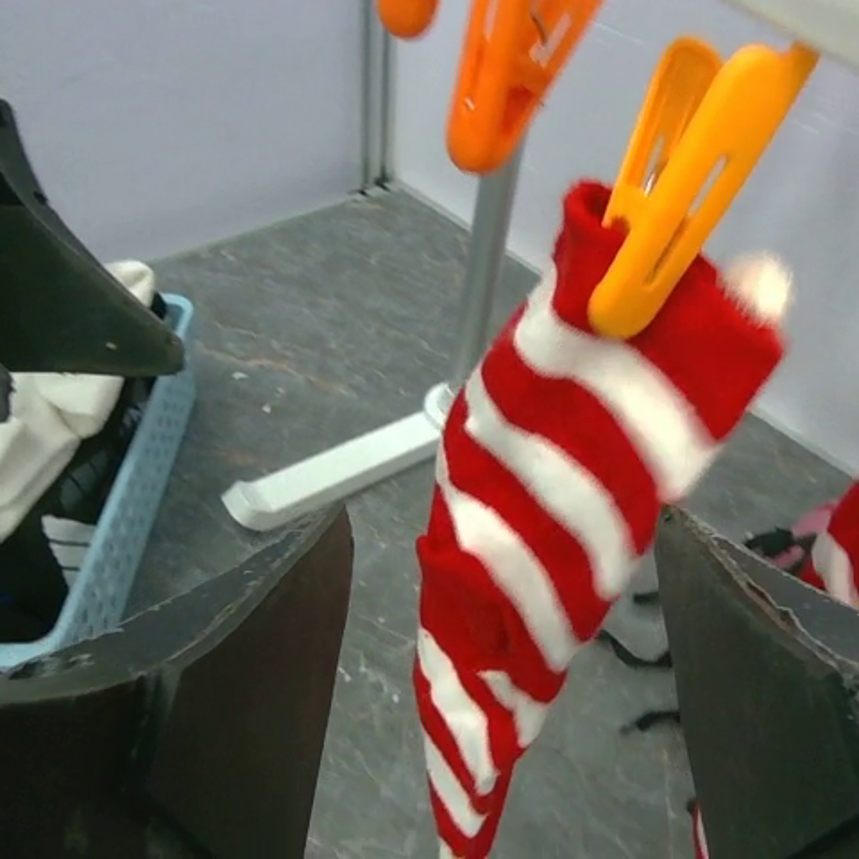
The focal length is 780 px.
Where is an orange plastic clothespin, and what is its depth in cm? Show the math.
Location: (507, 79)
Edge pixels: (464, 46), (544, 93)
Size in the image = sqrt((544 - 464)^2 + (93 - 46)^2) = 93 px
True size: about 2.0 cm
Distance from the camera = focal length * true size / size in the image = 780 * 2.0 / 93 = 16.8 cm
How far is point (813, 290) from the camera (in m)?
0.624
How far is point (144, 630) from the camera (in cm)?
8.7
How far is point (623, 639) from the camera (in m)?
0.495
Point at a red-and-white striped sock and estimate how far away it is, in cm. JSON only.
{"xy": [591, 419], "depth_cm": 16.2}
